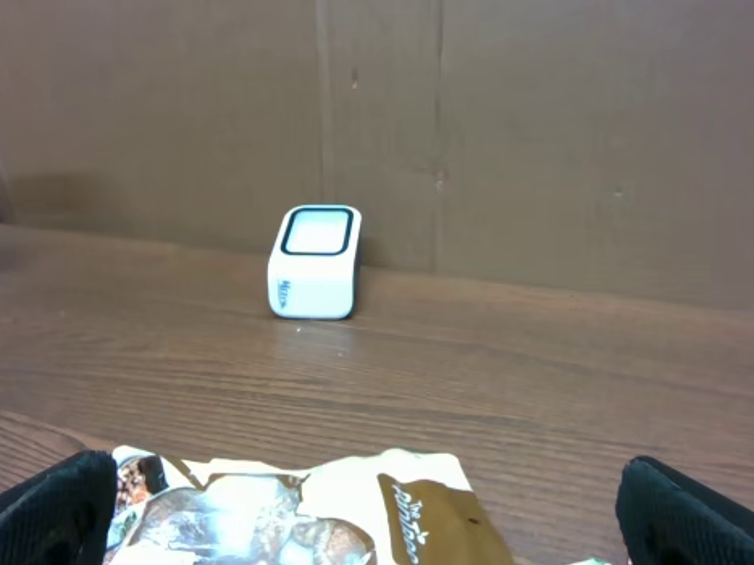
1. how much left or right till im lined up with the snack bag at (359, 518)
0.3in left
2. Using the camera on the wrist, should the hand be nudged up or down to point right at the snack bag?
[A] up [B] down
B
